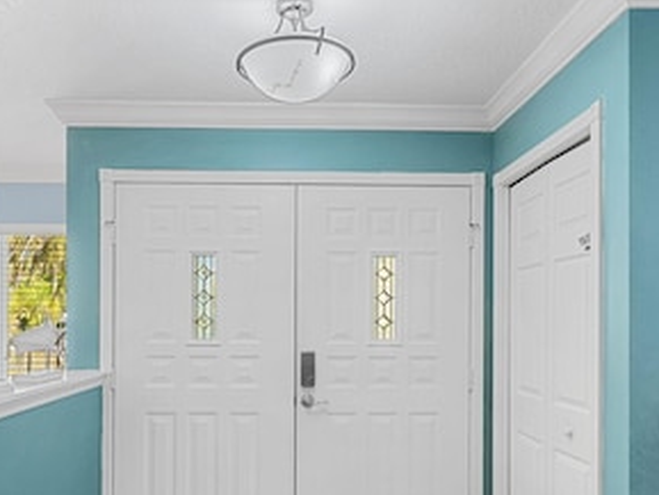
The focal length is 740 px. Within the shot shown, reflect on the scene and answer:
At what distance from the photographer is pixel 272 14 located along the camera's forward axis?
2803 mm

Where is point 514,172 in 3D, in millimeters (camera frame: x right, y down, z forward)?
(878, -346, 3634)

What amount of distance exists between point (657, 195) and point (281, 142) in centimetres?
197

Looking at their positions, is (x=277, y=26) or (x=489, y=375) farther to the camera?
(x=489, y=375)

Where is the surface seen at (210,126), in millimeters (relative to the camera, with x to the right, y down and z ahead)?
(-611, -604, 3840)

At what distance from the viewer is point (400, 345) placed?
12.6 ft

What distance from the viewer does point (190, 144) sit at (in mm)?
3832

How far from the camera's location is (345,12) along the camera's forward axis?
9.18 feet

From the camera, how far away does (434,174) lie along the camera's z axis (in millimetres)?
3945

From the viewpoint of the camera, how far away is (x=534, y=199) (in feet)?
11.3

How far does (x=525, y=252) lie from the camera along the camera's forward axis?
11.7 feet

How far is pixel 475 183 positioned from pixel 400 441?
141 cm

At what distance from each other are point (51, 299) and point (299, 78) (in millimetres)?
3469

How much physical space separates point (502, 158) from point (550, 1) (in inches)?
45.4

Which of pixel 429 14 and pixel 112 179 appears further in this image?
pixel 112 179

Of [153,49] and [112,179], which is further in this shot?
[112,179]

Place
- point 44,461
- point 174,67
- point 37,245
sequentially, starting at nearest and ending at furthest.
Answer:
point 44,461
point 174,67
point 37,245

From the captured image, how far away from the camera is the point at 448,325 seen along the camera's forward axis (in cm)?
387

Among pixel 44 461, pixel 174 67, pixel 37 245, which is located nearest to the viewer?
pixel 44 461

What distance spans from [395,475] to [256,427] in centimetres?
77

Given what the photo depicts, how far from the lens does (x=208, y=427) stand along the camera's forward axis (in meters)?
3.71

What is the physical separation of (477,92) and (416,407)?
160 centimetres

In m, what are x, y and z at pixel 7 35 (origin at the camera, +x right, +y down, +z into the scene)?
(-1.27, -0.82, 2.97)
